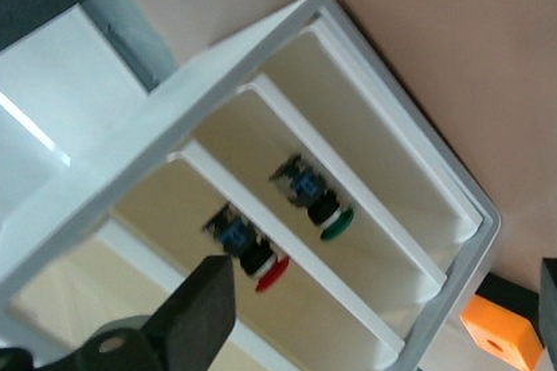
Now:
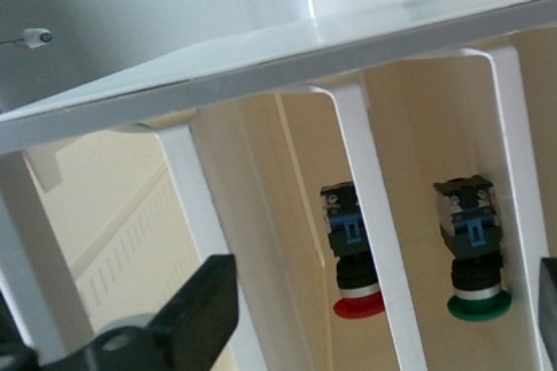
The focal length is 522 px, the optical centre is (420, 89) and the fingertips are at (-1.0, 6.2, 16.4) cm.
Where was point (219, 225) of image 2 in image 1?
[166, 264]
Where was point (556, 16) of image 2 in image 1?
[275, 44]
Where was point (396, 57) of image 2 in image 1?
[202, 114]
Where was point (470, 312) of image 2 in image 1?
[332, 233]
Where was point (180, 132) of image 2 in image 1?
[109, 225]
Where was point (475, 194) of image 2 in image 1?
[295, 165]
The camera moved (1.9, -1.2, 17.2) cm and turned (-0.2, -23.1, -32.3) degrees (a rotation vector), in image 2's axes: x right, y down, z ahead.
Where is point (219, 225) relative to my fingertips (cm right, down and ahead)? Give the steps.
Match in image 1: (166, 264)
Lens distortion: small
Corrected for the turn = (166, 264) rotated by (0.2, 23.1, 32.3) degrees = (340, 152)
Parallax in x = 340 − 219 = 121 px
Pixels from centre = 340 − 420 = -80 px
Depth = (focal length × move right − pixels from centre × move ahead) ÷ parallax = (522 × 1.9 − (-80) × 17.2) ÷ 121 = (991.8 − (-1376)) ÷ 121 = 2367.8 ÷ 121 = 19.6 cm
Right of the camera = (x − centre x) × depth ÷ focal length = (219 − 420) × 19.6 ÷ 522 = -7.5 cm
Down from the camera = (y − centre y) × depth ÷ focal length = (225 − 89) × 19.6 ÷ 522 = 5.1 cm
From the fingertips = (right, down, depth) − fingertips = (-7.5, 5.1, 19.6) − (-1.0, 6.2, 16.4) = (-6.5, -1.1, 3.2) cm
Between the fingers? no
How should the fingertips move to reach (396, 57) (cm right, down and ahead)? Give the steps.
Match in image 1: (202, 114)
Lens distortion: small
Corrected for the turn = (202, 114) rotated by (0.2, 23.1, 32.3) degrees = (433, 55)
Parallax in x = 433 − 396 = 37 px
Pixels from centre = 433 − 420 = 13 px
Depth = (focal length × move right − pixels from centre × move ahead) ÷ parallax = (522 × 1.9 − 13 × 17.2) ÷ 37 = (991.8 − 223.6) ÷ 37 = 768.2 ÷ 37 = 20.8 cm
Right of the camera = (x − centre x) × depth ÷ focal length = (396 − 420) × 20.8 ÷ 522 = -1.0 cm
Down from the camera = (y − centre y) × depth ÷ focal length = (57 − 89) × 20.8 ÷ 522 = -1.3 cm
From the fingertips = (right, down, depth) − fingertips = (-1.0, -1.3, 20.8) − (-1.0, 6.2, 16.4) = (0.0, -7.5, 4.4) cm
Between the fingers? no
